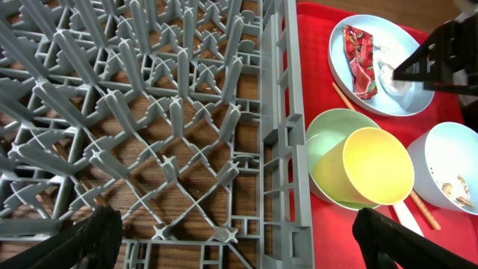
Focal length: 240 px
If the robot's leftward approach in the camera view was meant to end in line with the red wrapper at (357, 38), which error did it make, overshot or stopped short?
Overshot.
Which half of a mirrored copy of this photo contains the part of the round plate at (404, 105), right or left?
Left.
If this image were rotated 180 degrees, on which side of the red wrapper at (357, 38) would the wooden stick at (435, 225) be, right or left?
Left.
